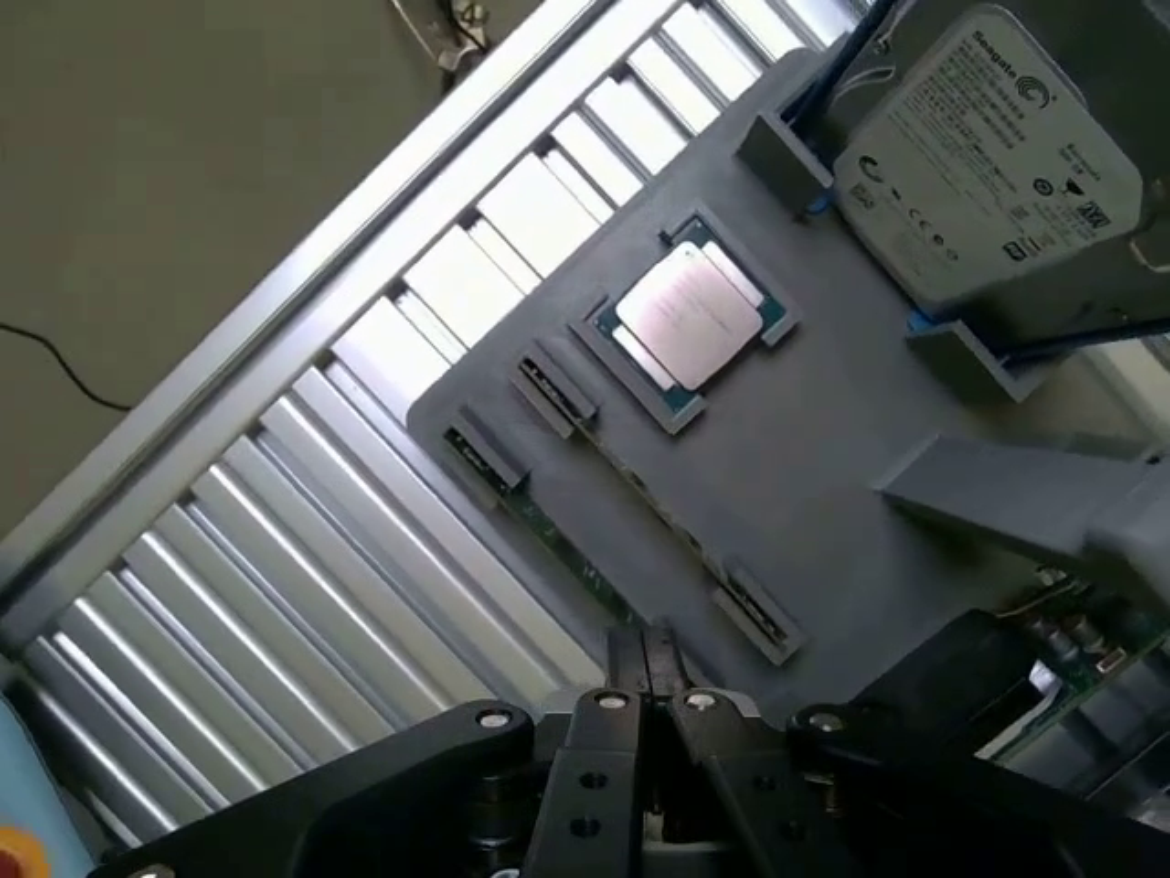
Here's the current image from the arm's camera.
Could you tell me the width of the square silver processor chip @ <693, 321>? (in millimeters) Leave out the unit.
43
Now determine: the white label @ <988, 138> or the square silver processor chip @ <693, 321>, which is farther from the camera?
square silver processor chip
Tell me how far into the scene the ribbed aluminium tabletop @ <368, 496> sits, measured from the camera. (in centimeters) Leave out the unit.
28.7
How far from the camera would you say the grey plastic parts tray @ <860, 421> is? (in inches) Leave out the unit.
10.6
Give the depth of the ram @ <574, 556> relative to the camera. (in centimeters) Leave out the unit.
26.5
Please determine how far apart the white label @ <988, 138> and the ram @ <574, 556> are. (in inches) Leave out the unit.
7.0
